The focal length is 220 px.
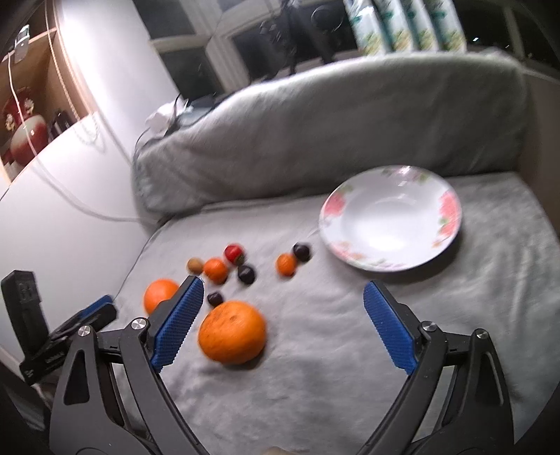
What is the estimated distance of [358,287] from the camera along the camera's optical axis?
0.709 ft

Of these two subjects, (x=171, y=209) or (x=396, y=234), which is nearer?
(x=396, y=234)

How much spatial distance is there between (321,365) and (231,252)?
202 millimetres

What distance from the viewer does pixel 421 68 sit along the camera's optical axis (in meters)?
0.179

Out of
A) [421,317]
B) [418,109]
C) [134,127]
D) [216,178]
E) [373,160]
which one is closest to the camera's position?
[421,317]

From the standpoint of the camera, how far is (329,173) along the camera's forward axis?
0.326 meters

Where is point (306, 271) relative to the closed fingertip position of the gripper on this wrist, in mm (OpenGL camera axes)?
(29, -27, -133)

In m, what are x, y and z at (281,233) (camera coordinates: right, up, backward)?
(0.000, -0.019, -0.331)

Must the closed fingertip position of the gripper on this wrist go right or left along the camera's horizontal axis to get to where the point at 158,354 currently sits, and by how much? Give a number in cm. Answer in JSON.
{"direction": "left", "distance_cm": 4.5}

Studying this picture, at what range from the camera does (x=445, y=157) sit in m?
0.246

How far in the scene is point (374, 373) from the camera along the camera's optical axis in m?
0.140

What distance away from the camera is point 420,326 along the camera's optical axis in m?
0.065

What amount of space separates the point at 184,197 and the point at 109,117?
1.079 feet

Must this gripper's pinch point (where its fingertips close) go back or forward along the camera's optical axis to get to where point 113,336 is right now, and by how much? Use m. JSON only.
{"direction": "back", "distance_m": 0.070}

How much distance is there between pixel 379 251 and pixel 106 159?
619 mm

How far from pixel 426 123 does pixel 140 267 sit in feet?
2.067

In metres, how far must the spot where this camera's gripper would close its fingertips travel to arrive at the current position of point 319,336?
0.107

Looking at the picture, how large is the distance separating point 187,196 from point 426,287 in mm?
494

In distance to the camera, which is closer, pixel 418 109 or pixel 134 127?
pixel 418 109

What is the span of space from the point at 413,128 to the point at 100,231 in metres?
0.658

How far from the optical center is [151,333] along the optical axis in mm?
63

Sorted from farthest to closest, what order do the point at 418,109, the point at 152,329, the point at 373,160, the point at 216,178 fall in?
the point at 216,178
the point at 373,160
the point at 418,109
the point at 152,329

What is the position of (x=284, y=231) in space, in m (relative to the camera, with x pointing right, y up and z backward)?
(0.005, -0.016, -0.331)

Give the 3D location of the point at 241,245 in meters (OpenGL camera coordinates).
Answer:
(-0.065, -0.040, -0.347)

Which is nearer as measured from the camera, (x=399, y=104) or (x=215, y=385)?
(x=215, y=385)

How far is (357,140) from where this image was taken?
277 mm

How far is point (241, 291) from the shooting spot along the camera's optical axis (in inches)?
10.91
